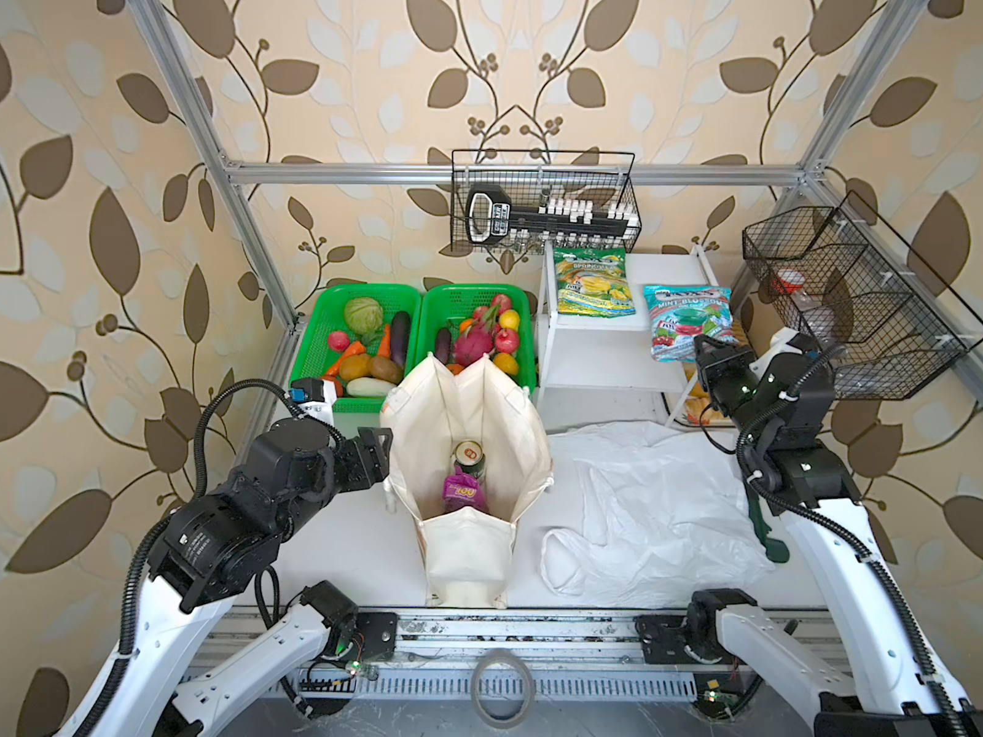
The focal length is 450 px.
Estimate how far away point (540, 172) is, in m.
0.908
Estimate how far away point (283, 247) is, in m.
1.090
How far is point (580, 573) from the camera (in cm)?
81.3
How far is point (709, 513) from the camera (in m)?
0.881
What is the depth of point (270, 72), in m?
0.808
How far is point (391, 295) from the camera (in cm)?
117.1
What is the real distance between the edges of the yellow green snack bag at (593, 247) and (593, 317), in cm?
16.7
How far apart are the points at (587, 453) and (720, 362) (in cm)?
39.2
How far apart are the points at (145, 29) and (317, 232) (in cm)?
43.5
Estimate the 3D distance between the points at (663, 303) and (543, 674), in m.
0.628
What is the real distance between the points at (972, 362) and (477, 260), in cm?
87.6
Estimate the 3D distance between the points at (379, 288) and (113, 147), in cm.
59.3
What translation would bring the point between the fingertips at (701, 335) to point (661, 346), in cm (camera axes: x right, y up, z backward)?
-5.9, -1.7, -0.6
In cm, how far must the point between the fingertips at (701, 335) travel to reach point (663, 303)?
8.1
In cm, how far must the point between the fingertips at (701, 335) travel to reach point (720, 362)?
10.8
